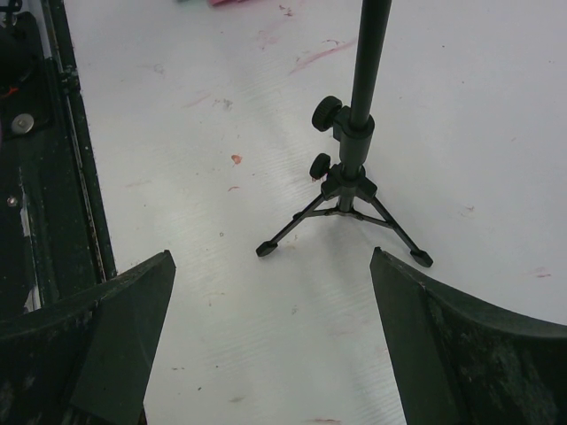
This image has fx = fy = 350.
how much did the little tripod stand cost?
i can't tell its price from the photo.
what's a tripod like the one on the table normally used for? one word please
support
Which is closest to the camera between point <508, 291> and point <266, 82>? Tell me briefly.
Point <508, 291> is the nearer one.
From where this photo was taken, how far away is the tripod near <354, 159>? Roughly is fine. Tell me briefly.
About 223 millimeters.
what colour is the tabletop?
white, with some reddish marks
